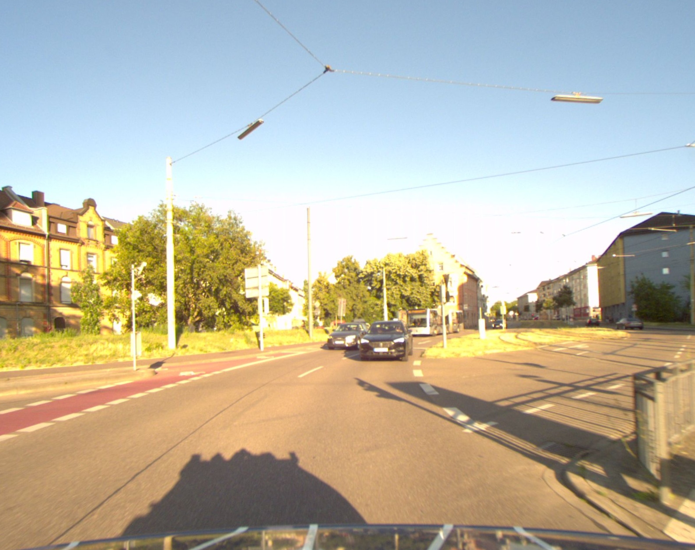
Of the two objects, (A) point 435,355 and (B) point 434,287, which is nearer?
(A) point 435,355

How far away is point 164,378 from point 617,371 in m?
14.2

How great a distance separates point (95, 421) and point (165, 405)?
149 cm

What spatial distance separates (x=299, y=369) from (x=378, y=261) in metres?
66.9

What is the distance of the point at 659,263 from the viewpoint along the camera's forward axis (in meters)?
70.2

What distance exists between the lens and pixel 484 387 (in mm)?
9780

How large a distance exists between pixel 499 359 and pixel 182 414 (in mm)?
13552

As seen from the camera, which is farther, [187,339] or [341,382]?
[187,339]

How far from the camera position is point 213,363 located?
16077 millimetres

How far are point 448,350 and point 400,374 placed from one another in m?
7.17

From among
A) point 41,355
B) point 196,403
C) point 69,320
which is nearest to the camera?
point 196,403

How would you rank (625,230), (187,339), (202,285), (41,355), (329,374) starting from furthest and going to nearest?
(625,230), (202,285), (187,339), (41,355), (329,374)

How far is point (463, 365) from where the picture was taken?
14.5 metres

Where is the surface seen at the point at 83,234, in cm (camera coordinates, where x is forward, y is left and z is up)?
(4002, 2764, 413)

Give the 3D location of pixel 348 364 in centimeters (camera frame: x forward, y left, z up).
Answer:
(1523, 2, -352)

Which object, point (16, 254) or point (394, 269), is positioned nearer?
point (16, 254)

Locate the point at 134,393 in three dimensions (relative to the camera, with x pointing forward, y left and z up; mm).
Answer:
(9302, 5386, -2955)

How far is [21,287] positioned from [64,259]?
5102 millimetres

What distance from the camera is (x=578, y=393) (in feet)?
30.1

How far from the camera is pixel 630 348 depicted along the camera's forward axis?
68.7ft

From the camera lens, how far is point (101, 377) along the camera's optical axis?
10.8 m

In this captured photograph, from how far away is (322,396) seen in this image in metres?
8.73

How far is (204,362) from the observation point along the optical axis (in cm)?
1585
